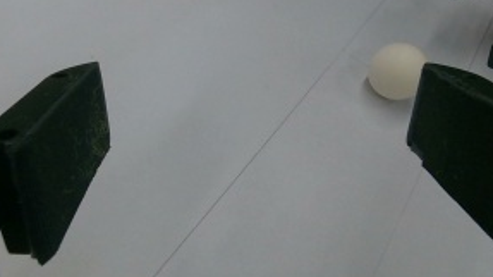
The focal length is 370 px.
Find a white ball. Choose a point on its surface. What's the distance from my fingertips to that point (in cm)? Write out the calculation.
Where the fingertips would meet: pixel (251, 99), depth ~ 10.8 cm
White ball: pixel (397, 61), depth ~ 25.0 cm
Forward = object depth - fingertip depth = 25.0 - 10.8 = 14.2 cm
Right of the fingertips ~ 10.4 cm
Down from the fingertips ~ -3.2 cm
Distance = sqrt(forward**2 + right**2 + down**2) = sqrt(14.2**2 + 10.4**2 + (-3.2)**2) = 17.9 cm
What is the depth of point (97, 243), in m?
0.185
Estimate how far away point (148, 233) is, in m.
0.193
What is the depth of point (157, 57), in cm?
25.8
